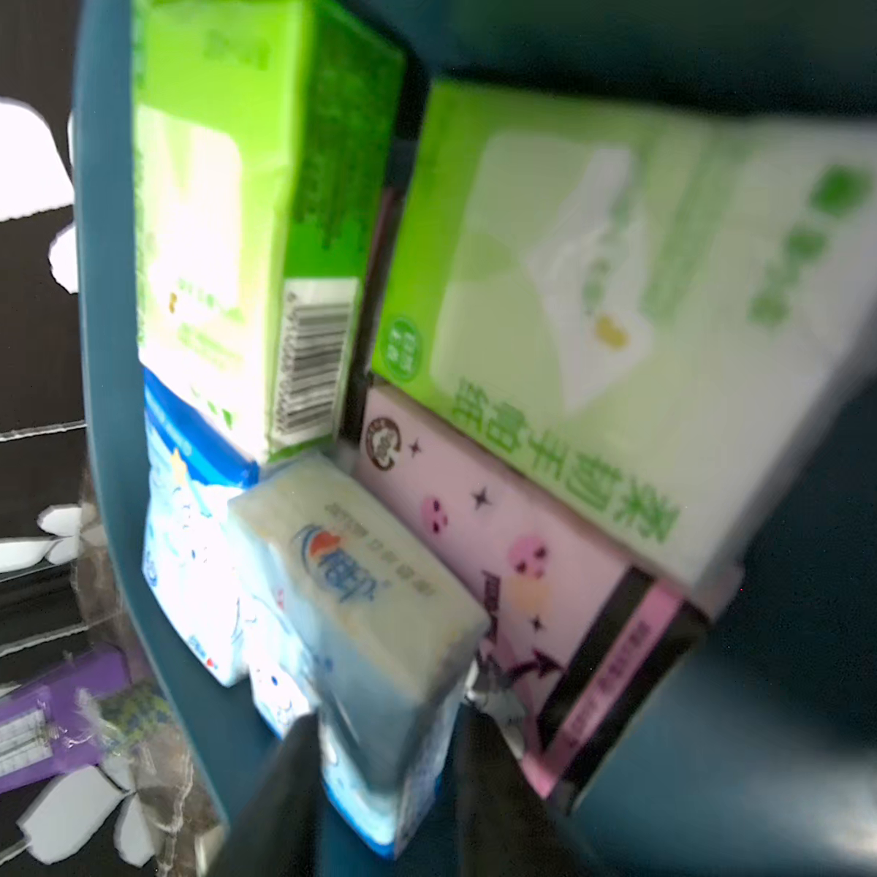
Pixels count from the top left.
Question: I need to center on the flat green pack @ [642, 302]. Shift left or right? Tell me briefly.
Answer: Right, no doubt.

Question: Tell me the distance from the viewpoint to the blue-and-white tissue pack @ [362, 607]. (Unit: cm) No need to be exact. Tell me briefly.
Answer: The camera is 9 cm from the blue-and-white tissue pack @ [362, 607].

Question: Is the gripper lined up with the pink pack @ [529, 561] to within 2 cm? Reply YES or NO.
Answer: NO.

